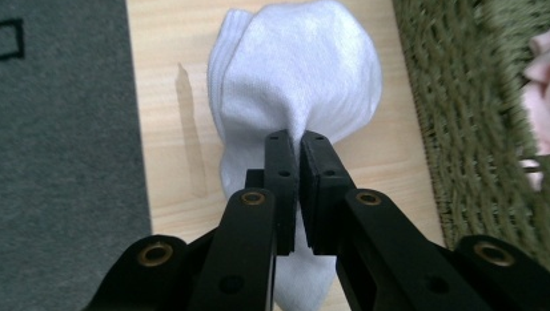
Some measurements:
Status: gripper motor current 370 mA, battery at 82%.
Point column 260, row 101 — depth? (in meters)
0.121 meters
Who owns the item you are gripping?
Can't tell from the photo.
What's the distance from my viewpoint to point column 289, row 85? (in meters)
0.116 meters
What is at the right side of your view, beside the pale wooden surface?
It is a woven basket with some fabric items in it.
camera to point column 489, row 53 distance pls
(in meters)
0.140 meters
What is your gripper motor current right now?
370 mA.
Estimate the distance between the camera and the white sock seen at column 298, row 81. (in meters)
0.120 meters
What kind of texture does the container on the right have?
A woven, braided texture.
